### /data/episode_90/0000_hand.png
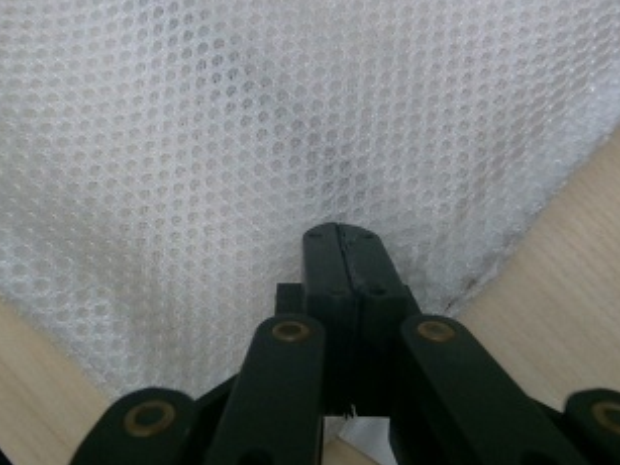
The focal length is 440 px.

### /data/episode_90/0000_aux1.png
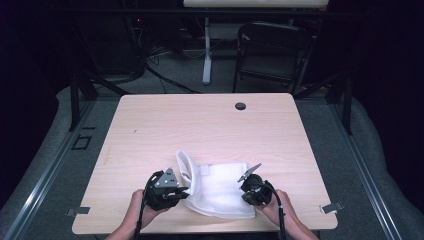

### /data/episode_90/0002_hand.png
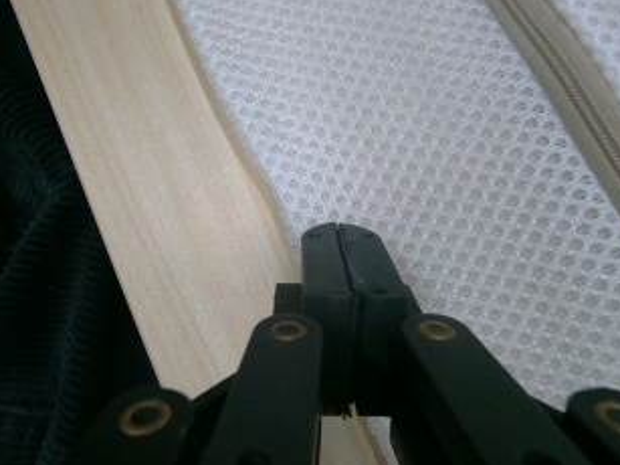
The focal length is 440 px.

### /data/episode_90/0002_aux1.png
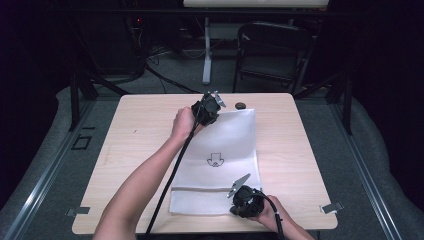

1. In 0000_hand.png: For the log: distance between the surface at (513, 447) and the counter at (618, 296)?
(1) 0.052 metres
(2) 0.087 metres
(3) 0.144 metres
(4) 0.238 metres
2
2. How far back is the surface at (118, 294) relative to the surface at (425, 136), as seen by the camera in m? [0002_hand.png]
0.029 metres
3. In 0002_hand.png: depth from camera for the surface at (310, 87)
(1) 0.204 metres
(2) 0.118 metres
2
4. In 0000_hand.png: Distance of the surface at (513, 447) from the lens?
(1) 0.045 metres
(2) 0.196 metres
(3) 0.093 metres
1
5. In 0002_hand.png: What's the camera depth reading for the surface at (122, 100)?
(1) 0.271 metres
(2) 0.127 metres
2
